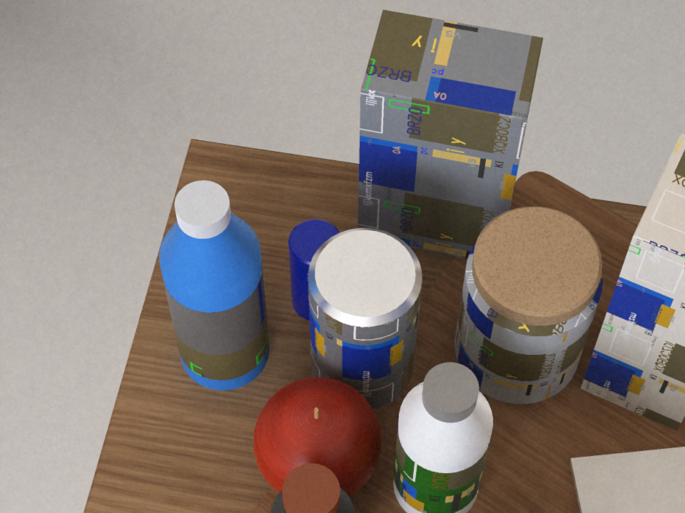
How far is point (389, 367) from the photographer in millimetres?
844

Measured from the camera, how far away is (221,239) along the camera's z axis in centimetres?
77.9

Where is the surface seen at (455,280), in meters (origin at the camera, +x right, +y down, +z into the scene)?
(0.076, 0.016, 0.943)

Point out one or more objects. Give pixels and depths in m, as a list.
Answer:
- bottle [215, 289]: 0.794 m
- can [364, 313]: 0.792 m

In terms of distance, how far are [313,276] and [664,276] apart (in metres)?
0.197

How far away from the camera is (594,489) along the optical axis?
862mm

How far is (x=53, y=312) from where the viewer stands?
6.354 ft

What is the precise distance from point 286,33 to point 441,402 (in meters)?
1.514

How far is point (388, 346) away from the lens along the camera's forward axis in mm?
820

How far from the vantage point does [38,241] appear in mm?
1996

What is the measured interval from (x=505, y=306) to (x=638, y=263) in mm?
82

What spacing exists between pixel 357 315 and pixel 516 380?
0.128 m

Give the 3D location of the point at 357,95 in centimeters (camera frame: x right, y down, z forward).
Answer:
(2.2, -24.5, 212.9)

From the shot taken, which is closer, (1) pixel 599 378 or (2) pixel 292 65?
(1) pixel 599 378

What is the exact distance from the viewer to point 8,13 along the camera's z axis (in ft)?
7.256

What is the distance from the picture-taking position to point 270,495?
865 mm

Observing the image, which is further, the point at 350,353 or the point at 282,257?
the point at 282,257

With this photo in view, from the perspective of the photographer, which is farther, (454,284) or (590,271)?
(454,284)
